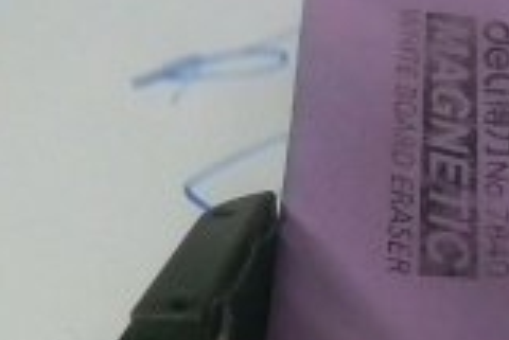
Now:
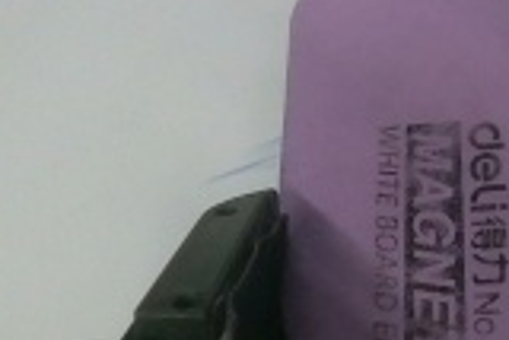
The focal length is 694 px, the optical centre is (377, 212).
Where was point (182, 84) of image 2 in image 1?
[110, 24]
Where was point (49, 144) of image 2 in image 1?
[6, 60]
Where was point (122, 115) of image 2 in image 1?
[63, 44]
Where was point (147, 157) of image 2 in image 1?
[76, 73]
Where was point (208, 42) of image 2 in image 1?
out of view
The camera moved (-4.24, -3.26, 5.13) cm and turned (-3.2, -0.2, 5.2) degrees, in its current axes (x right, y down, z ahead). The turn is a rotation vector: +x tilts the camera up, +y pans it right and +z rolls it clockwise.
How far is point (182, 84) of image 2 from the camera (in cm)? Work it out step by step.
In image 1: (110, 24)
Lens distortion: small
Without the rotation = (110, 24) rotated by (3.2, 0.2, -5.2) degrees = (91, 8)
Disparity in x = 91 - 182 = -91 px
Pixels from centre = 91 - 377 = -286 px
Depth = (focal length * move right - pixels from centre * move ahead) / disparity = (694 * (-4.24) - (-286) * 5.13) / (-91) = (-2942.56 - (-1467.18)) / (-91) = -1475.38 / (-91) = 16.2 cm
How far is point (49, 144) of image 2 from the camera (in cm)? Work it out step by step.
In image 1: (6, 60)
Lens distortion: small
Without the rotation = (6, 60) rotated by (3.2, 0.2, -5.2) degrees = (-10, 54)
Disparity in y = 54 - 144 = -90 px
Pixels from centre = 54 - 212 = -158 px
Depth = (focal length * move down - pixels from centre * move ahead) / disparity = (694 * (-3.26) - (-158) * 5.13) / (-90) = (-2262.44 - (-810.54)) / (-90) = -1451.9 / (-90) = 16.1 cm
